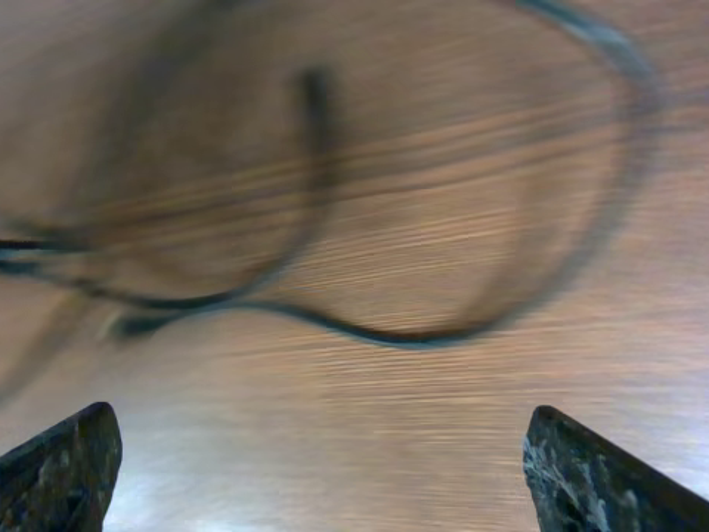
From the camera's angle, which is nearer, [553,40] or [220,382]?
[553,40]

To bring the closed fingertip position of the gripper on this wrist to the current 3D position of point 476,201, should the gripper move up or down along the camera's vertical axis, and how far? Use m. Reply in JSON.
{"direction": "up", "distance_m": 0.065}

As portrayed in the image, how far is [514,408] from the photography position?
0.731ft

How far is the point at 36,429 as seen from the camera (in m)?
0.33

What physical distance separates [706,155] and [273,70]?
0.689 feet

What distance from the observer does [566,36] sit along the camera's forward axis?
0.22 m

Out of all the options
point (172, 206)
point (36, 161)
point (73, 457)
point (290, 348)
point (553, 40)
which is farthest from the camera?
point (36, 161)

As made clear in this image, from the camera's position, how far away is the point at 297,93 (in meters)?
0.26

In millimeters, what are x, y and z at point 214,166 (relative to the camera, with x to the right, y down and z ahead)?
(-83, -59, 280)

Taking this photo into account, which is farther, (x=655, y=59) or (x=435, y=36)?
(x=435, y=36)

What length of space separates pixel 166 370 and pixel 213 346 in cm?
3.9

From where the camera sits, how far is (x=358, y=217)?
25.0 cm

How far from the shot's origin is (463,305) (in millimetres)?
231

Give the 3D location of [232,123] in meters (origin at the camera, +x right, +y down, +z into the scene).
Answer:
(-0.072, -0.084, 0.277)

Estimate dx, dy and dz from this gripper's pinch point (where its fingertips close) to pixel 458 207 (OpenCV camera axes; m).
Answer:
(0.056, -0.062, 0.138)

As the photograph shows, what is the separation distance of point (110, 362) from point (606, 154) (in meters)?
0.31

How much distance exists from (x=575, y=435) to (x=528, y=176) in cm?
16.2

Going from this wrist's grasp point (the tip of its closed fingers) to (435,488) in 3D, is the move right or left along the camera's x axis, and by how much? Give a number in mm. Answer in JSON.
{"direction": "right", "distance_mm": 45}

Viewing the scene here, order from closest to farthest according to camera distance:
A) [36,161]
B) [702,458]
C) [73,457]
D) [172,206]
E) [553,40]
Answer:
[73,457] → [702,458] → [553,40] → [172,206] → [36,161]

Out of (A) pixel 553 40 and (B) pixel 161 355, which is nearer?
(A) pixel 553 40

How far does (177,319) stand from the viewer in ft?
0.94

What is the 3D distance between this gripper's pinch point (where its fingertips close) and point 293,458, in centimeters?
18.1

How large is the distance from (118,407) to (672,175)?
32.7 cm

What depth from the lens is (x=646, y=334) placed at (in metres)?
0.21

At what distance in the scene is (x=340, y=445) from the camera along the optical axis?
250 millimetres

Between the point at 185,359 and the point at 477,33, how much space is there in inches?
9.41

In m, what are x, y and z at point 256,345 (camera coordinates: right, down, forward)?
(-0.056, 0.045, 0.268)
